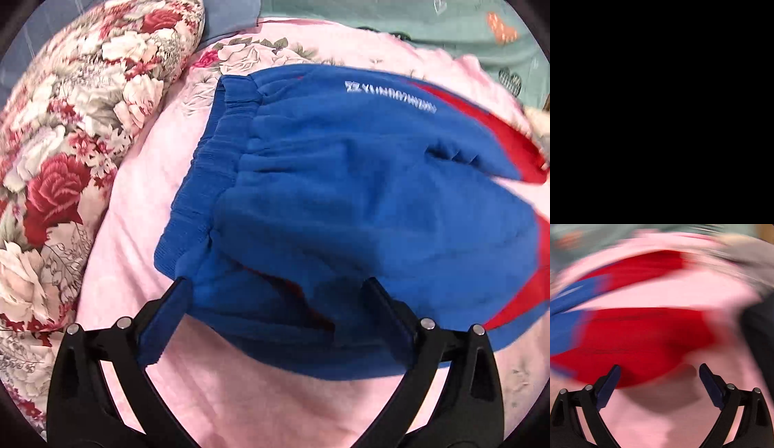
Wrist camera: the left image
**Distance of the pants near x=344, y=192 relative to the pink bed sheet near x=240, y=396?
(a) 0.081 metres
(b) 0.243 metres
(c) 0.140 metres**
(c)

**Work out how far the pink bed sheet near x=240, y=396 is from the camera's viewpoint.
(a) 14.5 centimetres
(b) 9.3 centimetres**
(b)

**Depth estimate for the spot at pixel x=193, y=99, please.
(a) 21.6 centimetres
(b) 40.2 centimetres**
(a)

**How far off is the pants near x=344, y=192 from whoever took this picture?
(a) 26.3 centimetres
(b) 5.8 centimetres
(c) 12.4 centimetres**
(c)

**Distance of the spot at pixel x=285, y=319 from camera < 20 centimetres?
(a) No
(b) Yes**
(b)

